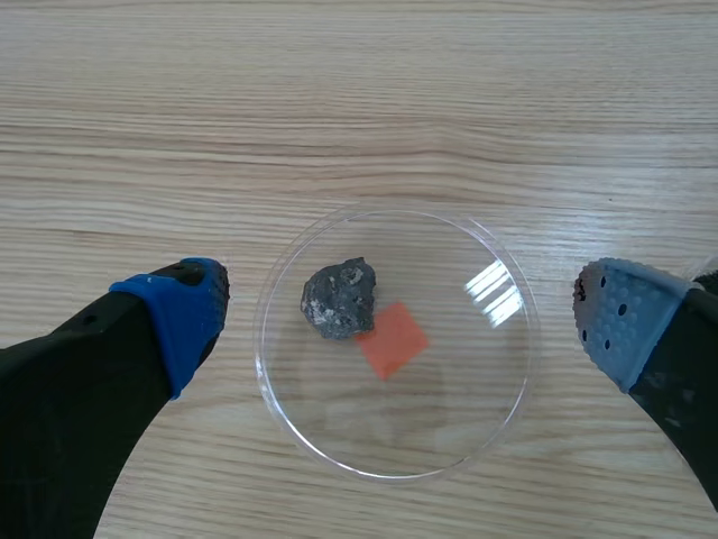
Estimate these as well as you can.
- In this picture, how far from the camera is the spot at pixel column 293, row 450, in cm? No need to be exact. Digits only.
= 15
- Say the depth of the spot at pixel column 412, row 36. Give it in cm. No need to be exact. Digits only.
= 19
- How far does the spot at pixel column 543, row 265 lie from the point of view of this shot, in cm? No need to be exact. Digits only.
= 16
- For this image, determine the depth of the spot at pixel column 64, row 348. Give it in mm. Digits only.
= 64
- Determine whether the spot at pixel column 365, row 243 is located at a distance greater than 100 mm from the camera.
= yep
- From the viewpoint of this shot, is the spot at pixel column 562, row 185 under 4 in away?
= nope
